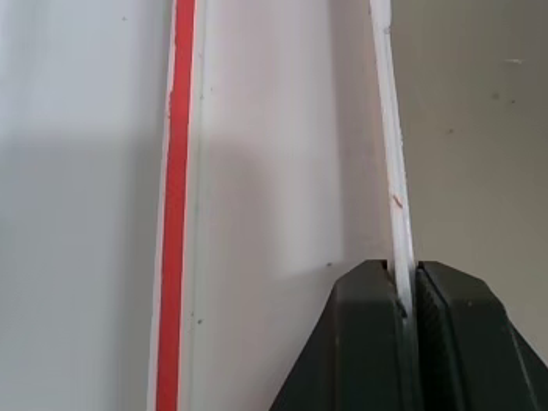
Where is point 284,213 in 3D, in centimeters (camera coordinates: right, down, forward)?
(0.2, 0.1, 11.6)

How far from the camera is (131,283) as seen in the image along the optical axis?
0.115 m

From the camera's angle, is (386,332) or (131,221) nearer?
(386,332)

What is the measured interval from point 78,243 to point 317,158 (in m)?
0.047

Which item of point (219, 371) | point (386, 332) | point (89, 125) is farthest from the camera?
point (89, 125)

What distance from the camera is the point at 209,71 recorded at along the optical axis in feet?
0.434

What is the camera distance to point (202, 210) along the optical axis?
0.390 ft

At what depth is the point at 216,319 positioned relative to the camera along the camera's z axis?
10.9 cm

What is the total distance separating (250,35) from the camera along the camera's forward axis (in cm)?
13.5

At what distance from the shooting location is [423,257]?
108mm

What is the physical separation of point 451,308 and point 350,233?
0.041 meters

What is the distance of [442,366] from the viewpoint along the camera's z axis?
0.067 metres

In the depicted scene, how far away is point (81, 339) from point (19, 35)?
0.070m

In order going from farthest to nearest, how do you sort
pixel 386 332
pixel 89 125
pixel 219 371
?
pixel 89 125 > pixel 219 371 > pixel 386 332

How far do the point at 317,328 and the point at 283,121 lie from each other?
2.40 inches

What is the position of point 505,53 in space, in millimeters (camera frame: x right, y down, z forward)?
(49, -33, 128)

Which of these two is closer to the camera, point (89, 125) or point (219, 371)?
point (219, 371)

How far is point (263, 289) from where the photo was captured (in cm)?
11.0

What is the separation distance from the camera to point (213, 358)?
106 mm

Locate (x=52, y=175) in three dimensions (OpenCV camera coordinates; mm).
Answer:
(-42, -6, 127)

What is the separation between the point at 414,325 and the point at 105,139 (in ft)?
0.251

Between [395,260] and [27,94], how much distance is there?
3.44 inches

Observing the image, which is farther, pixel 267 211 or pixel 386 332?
pixel 267 211
